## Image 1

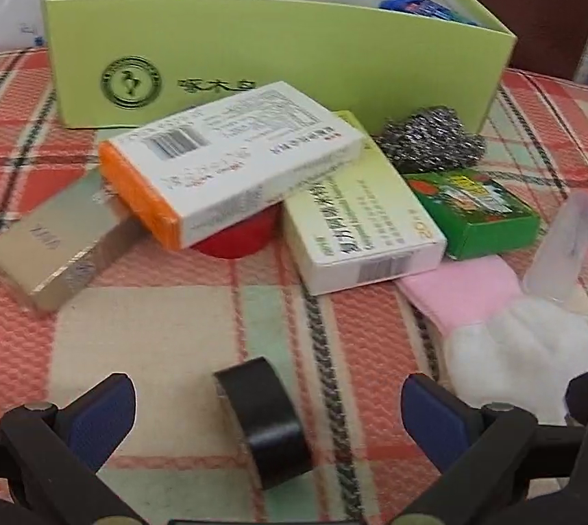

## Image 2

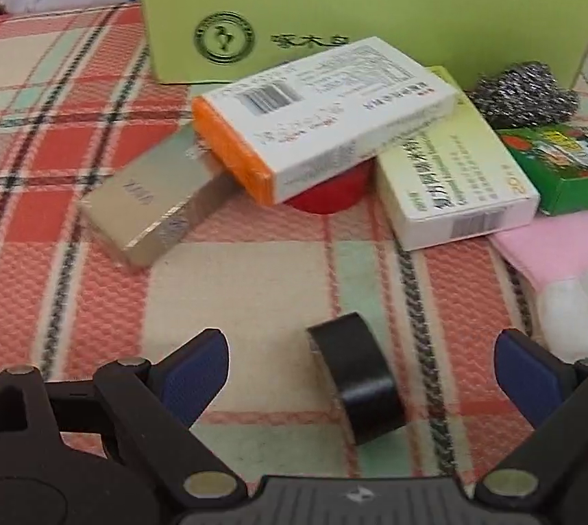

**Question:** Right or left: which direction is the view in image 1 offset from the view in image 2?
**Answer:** right

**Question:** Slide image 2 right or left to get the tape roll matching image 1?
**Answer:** left

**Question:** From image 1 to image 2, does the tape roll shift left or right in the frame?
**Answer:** right

